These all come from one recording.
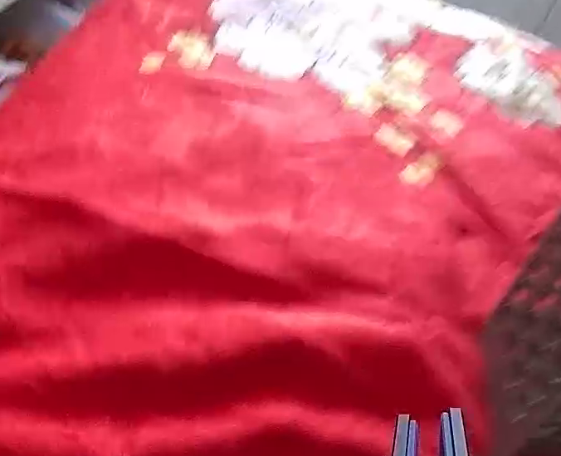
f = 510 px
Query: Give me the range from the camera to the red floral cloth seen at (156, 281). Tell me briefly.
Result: Depth: 0.20 meters.
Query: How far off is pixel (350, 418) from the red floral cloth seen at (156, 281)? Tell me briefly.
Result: Roughly 0.09 meters.
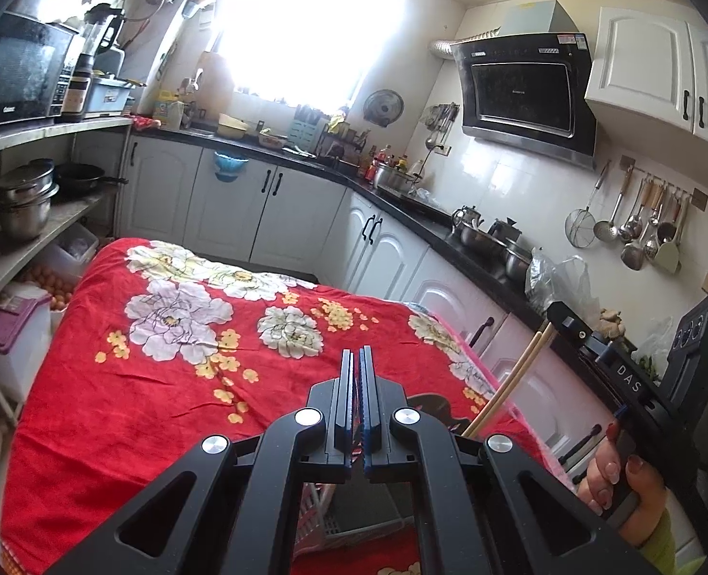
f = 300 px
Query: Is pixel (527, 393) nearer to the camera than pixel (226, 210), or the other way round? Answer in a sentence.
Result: That's pixel (527, 393).
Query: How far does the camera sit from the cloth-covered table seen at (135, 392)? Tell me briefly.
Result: Roughly 0.25 meters from the viewpoint.
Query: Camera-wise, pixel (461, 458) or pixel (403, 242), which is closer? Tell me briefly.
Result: Going with pixel (461, 458).
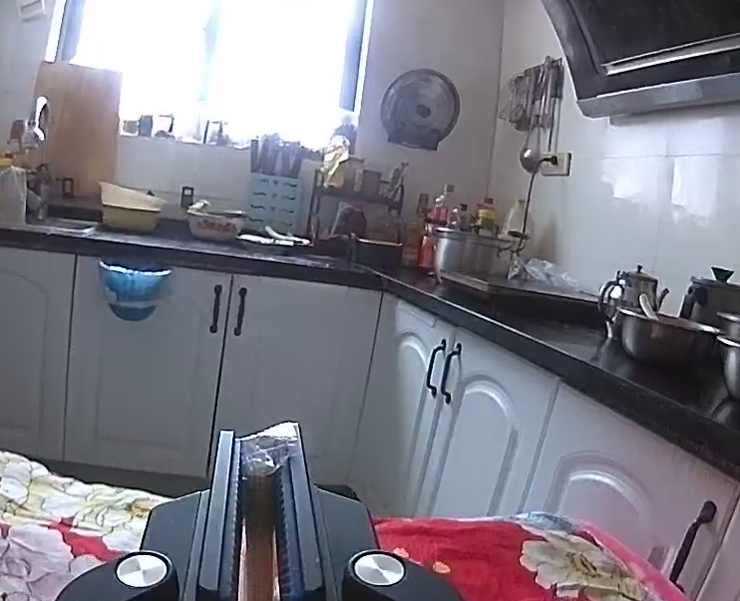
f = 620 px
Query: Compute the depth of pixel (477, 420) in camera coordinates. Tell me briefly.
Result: Estimated at 1.15 meters.
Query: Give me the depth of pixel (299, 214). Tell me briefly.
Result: Close to 2.11 meters.
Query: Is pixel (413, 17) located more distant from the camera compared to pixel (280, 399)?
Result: yes
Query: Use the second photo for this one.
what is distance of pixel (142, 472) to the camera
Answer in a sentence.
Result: I'd say 0.17 meters.
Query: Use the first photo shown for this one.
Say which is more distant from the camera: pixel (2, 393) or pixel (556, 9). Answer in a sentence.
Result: The more distant is pixel (556, 9).
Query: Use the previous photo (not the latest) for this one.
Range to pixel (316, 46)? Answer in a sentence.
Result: I'd say 1.60 meters.
